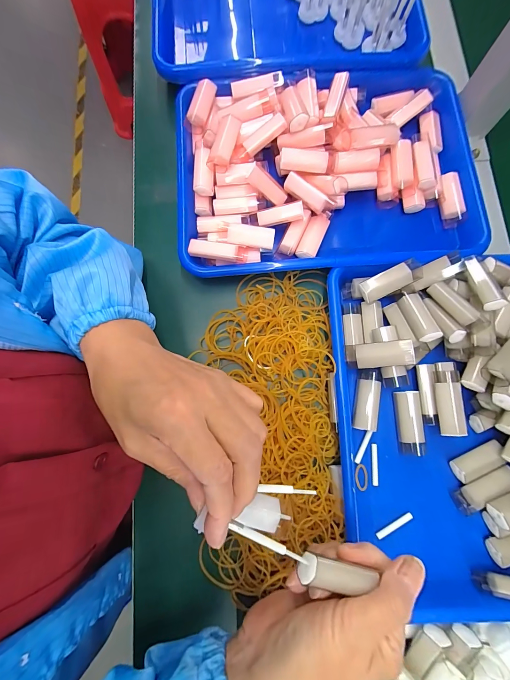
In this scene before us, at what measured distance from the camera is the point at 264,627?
192 millimetres

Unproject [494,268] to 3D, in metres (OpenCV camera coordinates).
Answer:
(0.243, -0.072, 0.293)

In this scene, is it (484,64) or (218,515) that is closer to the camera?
(218,515)

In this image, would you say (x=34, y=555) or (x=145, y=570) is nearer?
(x=34, y=555)

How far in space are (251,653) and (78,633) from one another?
116mm

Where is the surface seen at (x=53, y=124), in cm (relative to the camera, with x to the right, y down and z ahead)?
(-88.9, -95.2, 127.7)

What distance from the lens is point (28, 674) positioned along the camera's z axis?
151mm

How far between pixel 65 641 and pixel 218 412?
17.3 centimetres

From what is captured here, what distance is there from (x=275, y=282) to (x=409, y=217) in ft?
0.582

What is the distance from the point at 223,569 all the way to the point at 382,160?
0.469 meters

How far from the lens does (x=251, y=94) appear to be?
32.6 cm

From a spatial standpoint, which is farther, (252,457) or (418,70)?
(418,70)

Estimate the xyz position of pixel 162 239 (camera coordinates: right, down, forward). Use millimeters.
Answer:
(-112, -122, 350)

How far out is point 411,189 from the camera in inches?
12.65

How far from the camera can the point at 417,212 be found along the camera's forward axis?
337mm

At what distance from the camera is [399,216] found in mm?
343

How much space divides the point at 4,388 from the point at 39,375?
2.3 centimetres

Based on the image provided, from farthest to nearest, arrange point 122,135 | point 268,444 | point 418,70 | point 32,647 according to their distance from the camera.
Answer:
point 122,135
point 418,70
point 268,444
point 32,647

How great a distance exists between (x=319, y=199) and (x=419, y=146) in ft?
0.457

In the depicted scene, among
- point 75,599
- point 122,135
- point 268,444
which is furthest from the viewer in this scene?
point 122,135

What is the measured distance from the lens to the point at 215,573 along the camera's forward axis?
278 millimetres

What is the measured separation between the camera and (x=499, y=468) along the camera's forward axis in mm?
277

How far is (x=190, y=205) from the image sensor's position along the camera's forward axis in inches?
12.83
